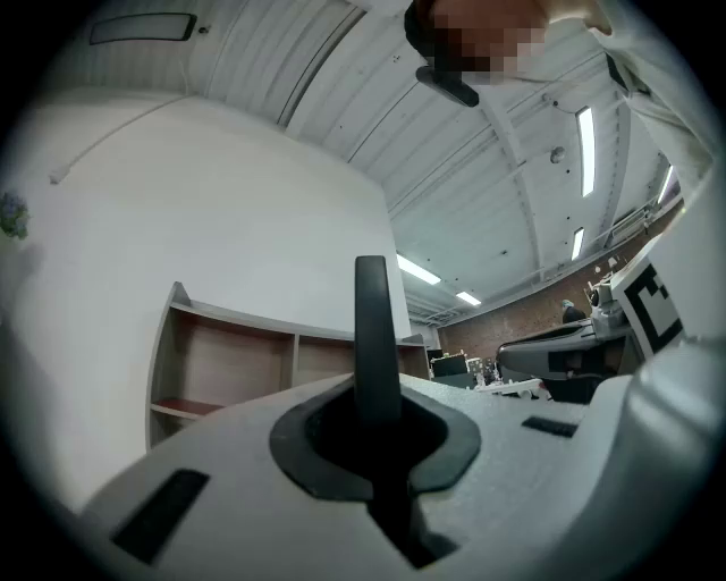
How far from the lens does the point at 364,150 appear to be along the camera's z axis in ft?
4.84

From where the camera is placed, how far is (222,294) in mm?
467

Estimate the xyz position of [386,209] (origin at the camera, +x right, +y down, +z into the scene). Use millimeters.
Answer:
(207, -763, 1537)

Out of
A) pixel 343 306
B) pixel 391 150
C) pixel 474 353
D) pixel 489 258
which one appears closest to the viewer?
pixel 343 306

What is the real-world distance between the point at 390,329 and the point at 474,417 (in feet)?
0.18

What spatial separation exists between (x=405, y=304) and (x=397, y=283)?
0.505 feet

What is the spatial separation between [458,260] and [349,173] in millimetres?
2571

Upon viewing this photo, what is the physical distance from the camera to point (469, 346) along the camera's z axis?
14.491ft

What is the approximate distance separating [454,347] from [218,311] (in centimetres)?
557.8

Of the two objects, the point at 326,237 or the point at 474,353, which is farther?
the point at 474,353

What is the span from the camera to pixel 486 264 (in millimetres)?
3136

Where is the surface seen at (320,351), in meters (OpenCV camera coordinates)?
(-0.160, 0.226, 0.593)

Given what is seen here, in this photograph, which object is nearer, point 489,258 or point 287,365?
point 287,365

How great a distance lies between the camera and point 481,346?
4.19m

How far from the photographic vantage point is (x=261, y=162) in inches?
31.23

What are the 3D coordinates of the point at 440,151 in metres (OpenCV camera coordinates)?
(0.822, -1.490, 1.464)

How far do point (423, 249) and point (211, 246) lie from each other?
283.3 centimetres

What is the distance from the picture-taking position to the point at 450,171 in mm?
1656

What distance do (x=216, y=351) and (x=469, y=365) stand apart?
3.28m

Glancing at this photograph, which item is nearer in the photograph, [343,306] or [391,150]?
[343,306]

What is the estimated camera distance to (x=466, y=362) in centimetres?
255.0

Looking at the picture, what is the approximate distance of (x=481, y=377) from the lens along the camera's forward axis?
2.27 m

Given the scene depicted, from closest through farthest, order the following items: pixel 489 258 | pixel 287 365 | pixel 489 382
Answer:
1. pixel 287 365
2. pixel 489 382
3. pixel 489 258
